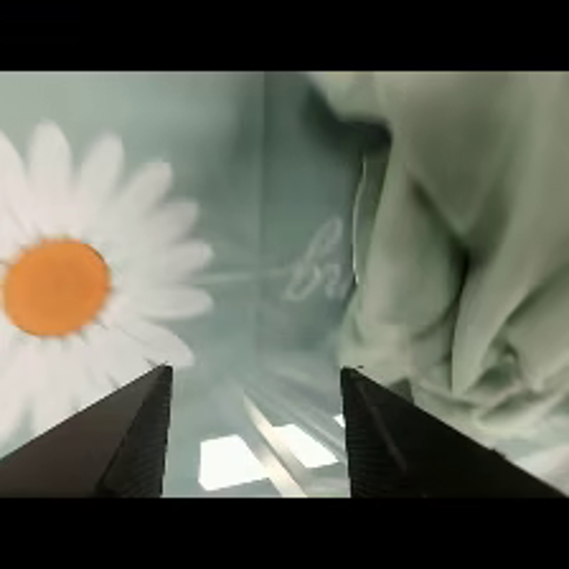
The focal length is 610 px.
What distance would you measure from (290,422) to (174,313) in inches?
3.08

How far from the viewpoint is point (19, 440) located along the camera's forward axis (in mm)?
221

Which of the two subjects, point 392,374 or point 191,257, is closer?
point 191,257

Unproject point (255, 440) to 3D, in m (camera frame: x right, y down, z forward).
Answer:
(-0.004, 0.065, 0.270)

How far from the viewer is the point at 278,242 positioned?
26.0 centimetres

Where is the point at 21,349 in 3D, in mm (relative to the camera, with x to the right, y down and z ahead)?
(-86, 19, 216)

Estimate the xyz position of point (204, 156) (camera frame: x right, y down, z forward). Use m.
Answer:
(-0.024, -0.054, 0.239)

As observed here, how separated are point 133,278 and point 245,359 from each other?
6.1 centimetres

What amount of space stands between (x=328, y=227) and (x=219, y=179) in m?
0.06

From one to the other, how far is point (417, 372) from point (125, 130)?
17.1 cm

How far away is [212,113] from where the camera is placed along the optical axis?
23.9 cm

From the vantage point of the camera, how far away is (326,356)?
0.923 ft

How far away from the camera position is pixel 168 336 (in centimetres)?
24.2

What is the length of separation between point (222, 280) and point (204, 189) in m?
0.04

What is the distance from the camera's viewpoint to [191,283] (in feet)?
0.80

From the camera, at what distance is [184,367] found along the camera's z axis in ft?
0.81

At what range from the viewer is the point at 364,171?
0.903 feet

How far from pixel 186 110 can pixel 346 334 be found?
0.12m

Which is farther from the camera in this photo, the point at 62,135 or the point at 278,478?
the point at 278,478

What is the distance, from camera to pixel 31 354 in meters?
0.22

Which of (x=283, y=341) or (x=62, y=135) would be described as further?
(x=283, y=341)
